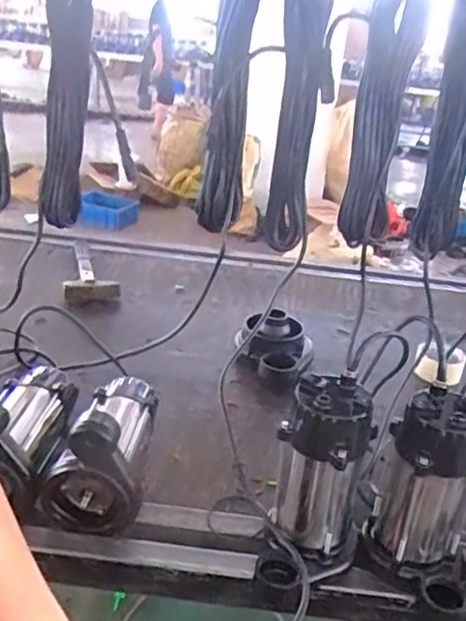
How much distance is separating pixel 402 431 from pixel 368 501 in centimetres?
19.9

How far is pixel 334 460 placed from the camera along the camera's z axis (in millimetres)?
656

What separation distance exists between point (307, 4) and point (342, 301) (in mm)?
843

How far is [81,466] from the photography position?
0.717m

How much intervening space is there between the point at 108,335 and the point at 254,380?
0.438m

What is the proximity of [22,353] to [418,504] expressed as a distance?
0.668 m

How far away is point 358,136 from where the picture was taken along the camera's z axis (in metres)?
0.745

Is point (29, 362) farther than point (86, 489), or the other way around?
point (29, 362)

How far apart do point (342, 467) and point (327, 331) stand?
71.9 centimetres

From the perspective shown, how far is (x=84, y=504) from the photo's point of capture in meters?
0.762

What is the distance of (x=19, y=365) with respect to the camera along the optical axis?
105.5 centimetres

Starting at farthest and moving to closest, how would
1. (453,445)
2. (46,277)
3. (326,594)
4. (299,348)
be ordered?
(46,277), (299,348), (326,594), (453,445)

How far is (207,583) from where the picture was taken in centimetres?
72.8

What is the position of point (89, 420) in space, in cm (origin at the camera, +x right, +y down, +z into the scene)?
(-16.5, 12.6, 71.1)

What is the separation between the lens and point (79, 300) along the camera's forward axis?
1432 millimetres

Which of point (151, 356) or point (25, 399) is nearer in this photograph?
point (25, 399)

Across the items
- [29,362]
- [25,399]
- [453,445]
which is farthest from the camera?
[29,362]

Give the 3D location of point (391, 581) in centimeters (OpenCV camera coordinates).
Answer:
(19.1, 32.7, 72.7)

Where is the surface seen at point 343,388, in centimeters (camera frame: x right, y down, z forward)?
(12.4, 8.7, 68.7)

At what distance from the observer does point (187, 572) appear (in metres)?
0.730

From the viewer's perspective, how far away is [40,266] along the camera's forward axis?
4.687ft

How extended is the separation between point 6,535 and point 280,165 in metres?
0.567
